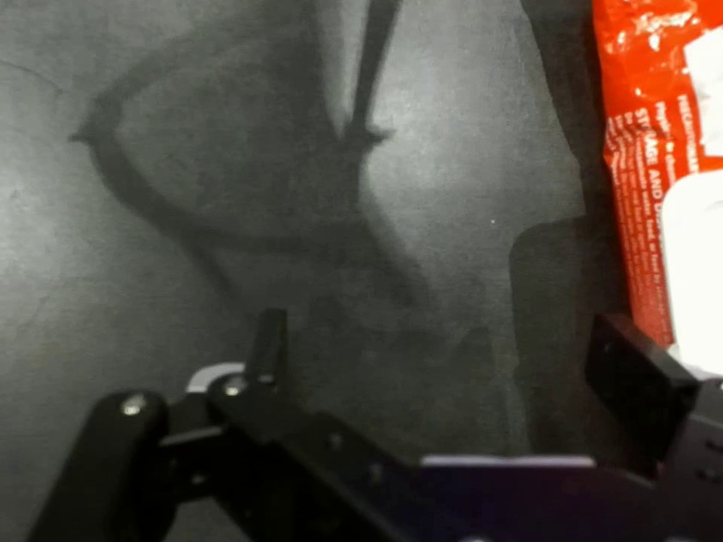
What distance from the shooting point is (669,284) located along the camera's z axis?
6.18 inches

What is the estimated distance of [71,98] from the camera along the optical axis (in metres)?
0.177

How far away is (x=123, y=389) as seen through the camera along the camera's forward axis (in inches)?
7.27

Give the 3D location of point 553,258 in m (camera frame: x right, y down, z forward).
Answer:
(0.072, -0.005, 0.210)

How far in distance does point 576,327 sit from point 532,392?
30 millimetres

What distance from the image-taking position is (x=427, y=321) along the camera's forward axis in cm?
20.2

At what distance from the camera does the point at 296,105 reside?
19.0 centimetres

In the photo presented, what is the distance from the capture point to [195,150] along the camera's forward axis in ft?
0.607

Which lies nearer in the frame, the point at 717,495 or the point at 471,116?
the point at 717,495

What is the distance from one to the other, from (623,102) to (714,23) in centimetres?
3.2

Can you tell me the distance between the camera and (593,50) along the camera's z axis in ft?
0.685

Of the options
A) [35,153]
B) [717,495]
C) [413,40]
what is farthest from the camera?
[413,40]

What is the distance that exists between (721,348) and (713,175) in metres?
0.049

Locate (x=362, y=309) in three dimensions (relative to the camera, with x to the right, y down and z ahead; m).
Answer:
(0.000, 0.014, 0.198)

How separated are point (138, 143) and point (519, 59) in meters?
0.138

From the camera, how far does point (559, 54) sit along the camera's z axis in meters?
0.207

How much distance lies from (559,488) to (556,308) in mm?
129

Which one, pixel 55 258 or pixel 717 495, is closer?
pixel 717 495

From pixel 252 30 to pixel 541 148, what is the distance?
11.1 cm

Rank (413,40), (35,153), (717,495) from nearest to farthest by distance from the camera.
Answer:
(717,495) < (35,153) < (413,40)

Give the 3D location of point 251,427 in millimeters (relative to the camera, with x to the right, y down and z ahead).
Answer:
(-20, 28, 99)

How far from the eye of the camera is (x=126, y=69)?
0.590 ft
